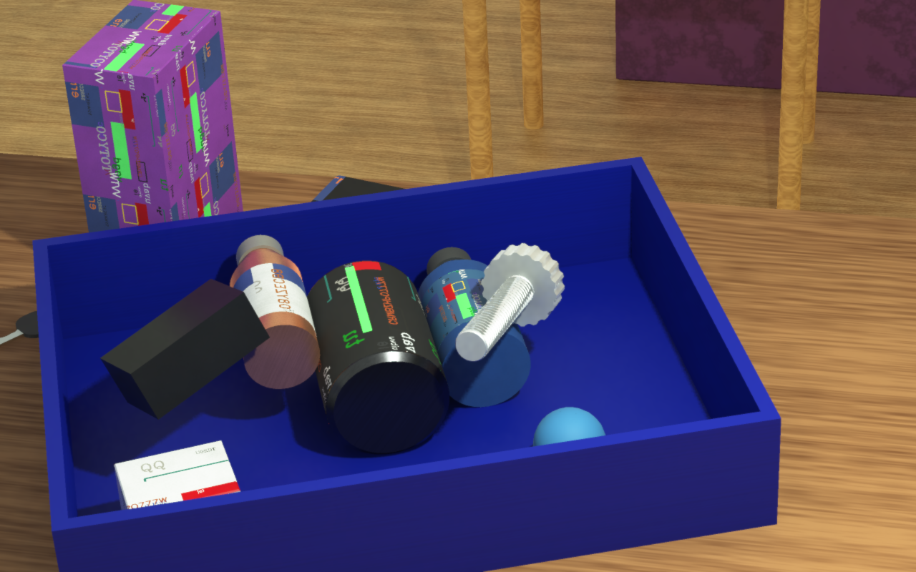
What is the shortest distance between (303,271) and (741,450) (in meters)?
0.359

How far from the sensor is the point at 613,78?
3312 mm

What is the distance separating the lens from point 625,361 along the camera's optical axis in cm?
142.2

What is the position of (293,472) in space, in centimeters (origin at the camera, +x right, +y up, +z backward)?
(-9.8, -11.1, -134.2)

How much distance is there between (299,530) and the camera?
48.13 inches

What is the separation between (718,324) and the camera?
132.4 cm

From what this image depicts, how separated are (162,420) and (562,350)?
0.255m

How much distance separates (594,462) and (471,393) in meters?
0.162

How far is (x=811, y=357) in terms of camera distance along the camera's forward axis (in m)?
1.422

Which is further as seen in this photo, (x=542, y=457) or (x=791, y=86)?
(x=791, y=86)

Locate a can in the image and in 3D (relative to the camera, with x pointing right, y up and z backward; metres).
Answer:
[376, 359], at (-0.047, -0.043, -1.312)

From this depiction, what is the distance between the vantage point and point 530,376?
1.414m

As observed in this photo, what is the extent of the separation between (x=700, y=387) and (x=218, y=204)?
0.364 meters

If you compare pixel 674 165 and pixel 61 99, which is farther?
pixel 61 99

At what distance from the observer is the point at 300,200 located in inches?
63.50

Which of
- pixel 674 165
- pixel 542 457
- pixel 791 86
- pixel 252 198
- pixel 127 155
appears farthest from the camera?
pixel 674 165

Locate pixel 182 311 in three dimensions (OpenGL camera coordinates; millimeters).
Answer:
(-161, -15, -1321)

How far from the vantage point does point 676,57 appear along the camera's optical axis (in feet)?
10.708

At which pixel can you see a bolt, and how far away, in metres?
[512, 297], 1.334 metres
